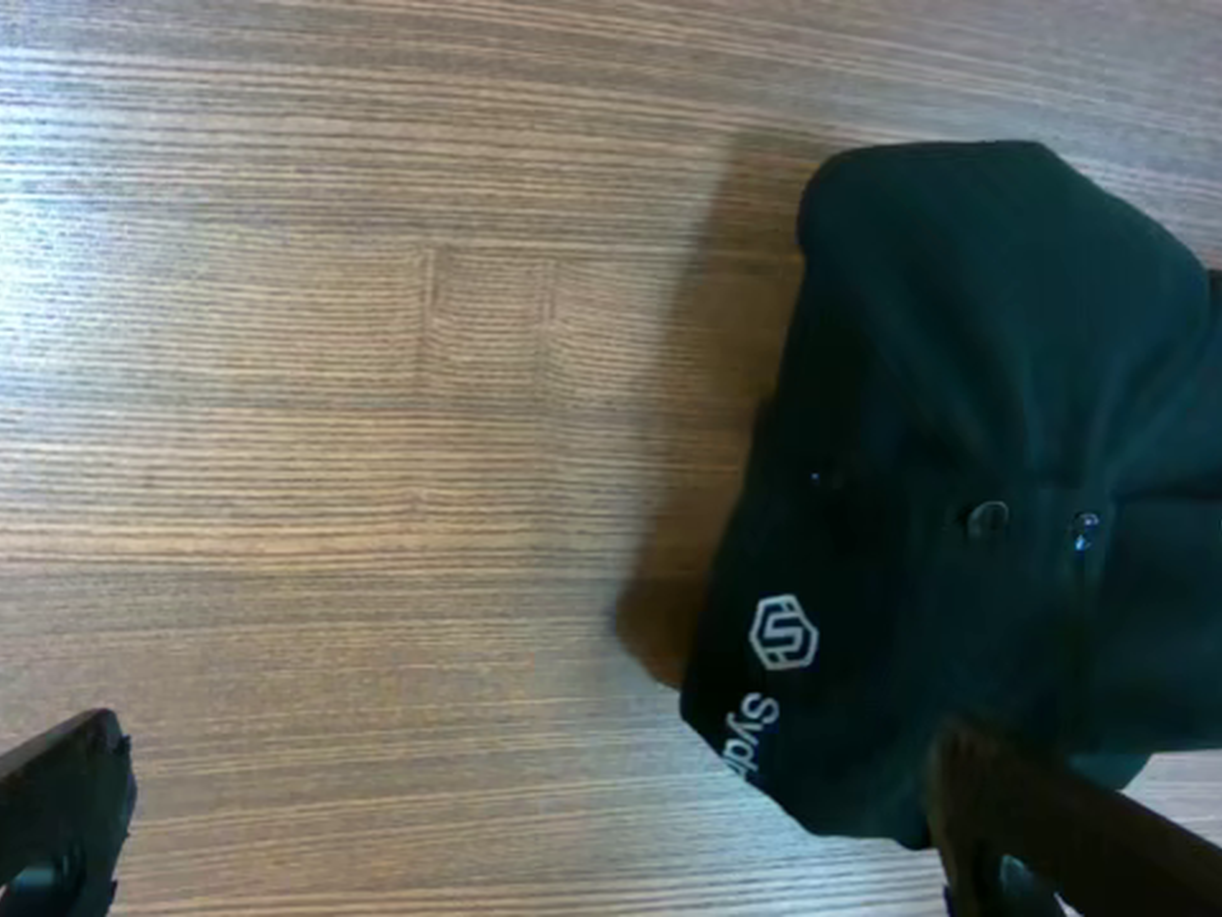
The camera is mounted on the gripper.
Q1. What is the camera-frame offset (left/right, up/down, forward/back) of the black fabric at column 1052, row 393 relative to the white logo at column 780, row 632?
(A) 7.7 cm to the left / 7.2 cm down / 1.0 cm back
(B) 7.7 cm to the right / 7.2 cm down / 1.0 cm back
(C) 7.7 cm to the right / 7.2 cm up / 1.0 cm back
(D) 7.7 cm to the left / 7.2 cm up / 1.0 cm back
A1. (C)

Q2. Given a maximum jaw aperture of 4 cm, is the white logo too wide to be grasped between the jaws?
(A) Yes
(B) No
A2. (B)

